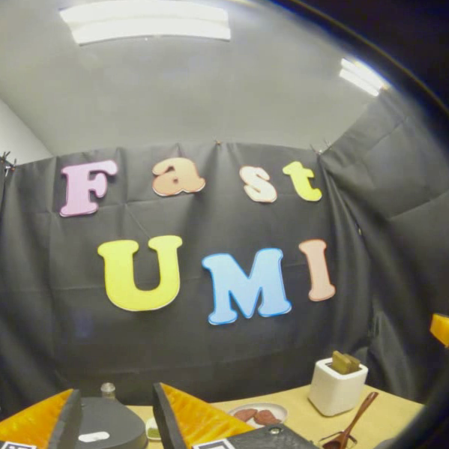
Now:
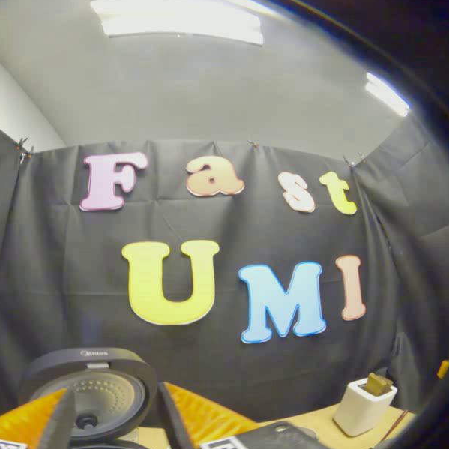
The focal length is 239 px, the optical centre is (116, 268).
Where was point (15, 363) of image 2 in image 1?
[14, 352]
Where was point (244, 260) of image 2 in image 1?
[207, 250]
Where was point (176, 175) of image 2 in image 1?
[144, 178]
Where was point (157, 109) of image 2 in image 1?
[132, 110]
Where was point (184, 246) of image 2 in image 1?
[151, 242]
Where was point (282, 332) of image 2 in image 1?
[247, 313]
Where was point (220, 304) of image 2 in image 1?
[186, 291]
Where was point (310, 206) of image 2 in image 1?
[272, 196]
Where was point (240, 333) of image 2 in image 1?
[207, 315]
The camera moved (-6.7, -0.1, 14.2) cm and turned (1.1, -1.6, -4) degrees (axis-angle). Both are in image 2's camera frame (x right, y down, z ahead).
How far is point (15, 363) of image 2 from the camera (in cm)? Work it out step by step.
In image 1: (14, 352)
Lens distortion: too large to triangulate
Depth by eye ≈ 81.8 cm
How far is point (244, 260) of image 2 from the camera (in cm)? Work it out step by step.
In image 1: (207, 250)
Lens distortion: too large to triangulate
Depth by eye ≈ 79.9 cm
